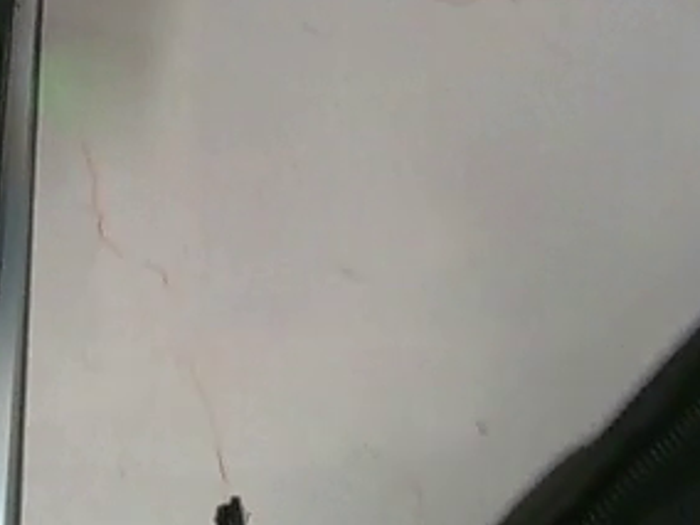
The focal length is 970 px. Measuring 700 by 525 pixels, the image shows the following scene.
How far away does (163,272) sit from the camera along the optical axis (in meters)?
0.290

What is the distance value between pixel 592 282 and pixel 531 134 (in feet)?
0.199

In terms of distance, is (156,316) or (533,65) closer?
(156,316)

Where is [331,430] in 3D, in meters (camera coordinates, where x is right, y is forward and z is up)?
(-0.006, 0.268, -0.046)

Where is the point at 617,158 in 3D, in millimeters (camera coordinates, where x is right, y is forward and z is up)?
(89, 339, 35)

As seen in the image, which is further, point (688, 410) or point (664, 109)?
point (664, 109)

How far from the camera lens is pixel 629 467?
0.874ft

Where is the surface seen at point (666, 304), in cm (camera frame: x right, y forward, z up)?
(9.5, 30.6, -1.3)

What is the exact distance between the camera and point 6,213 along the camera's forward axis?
295 millimetres

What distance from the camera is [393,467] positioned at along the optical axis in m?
0.264

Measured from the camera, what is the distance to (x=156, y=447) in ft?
0.846

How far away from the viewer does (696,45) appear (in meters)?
0.375

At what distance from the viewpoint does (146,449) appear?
0.843 feet

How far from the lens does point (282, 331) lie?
0.283 metres

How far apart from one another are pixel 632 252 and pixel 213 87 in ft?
0.487

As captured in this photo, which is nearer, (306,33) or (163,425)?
(163,425)

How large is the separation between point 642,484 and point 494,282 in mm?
72

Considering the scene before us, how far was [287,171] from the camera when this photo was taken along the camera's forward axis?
0.318m

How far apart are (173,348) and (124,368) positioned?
15 millimetres
